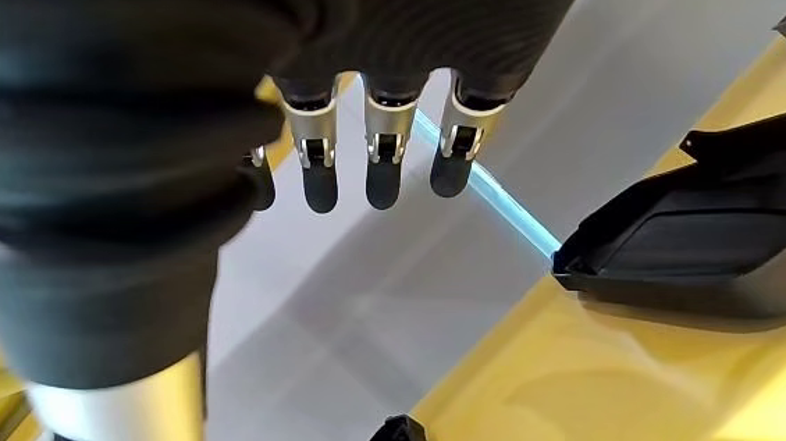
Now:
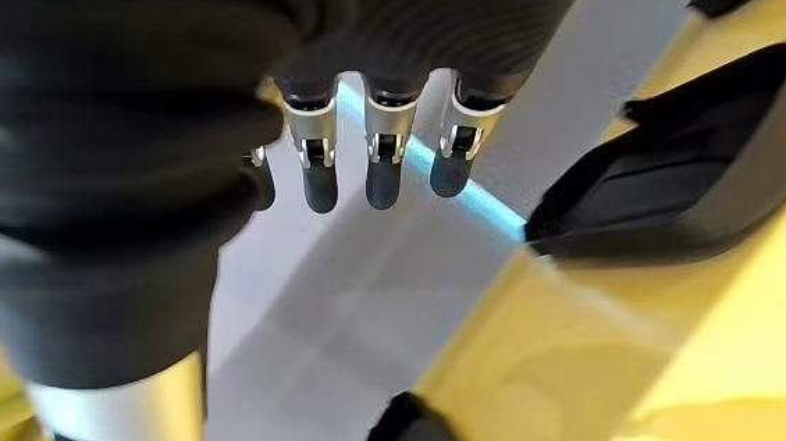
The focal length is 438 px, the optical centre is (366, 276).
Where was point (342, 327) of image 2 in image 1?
[355, 329]
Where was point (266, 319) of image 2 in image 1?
[280, 311]
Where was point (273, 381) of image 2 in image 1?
[279, 374]
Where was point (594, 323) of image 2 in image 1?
[617, 381]
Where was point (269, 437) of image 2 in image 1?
[269, 429]
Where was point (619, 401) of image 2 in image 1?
out of view
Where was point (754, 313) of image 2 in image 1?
out of view
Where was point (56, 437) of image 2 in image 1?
on the gripper
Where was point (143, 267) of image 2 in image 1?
on the gripper
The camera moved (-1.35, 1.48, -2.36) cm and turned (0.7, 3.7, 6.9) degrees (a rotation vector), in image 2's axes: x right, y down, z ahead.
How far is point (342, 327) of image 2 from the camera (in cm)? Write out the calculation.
Match in image 1: (355, 329)
Lens distortion: small
Corrected for the turn = (355, 329) rotated by (-0.7, -3.7, -6.9) degrees = (333, 337)
Disparity in y = 337 - 327 = 10 px
Pixels from centre = 337 - 276 = 61 px
Depth = (focal length × move down - pixels from centre × move ahead) / disparity = (438 × 1.48 - 61 × (-2.36)) / 10 = (648.24 - (-143.96)) / 10 = 792.2 / 10 = 79.2 cm
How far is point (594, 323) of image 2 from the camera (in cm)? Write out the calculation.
Match in image 1: (617, 381)
Lens distortion: small
Corrected for the turn = (617, 381) rotated by (-0.7, -3.7, -6.9) degrees = (592, 355)
Disparity in y = 355 - 323 = 32 px
Pixels from centre = 355 - 276 = 79 px
Depth = (focal length × move down - pixels from centre × move ahead) / disparity = (438 × 1.48 - 79 × (-2.36)) / 32 = (648.24 - (-186.44)) / 32 = 834.68 / 32 = 26.1 cm
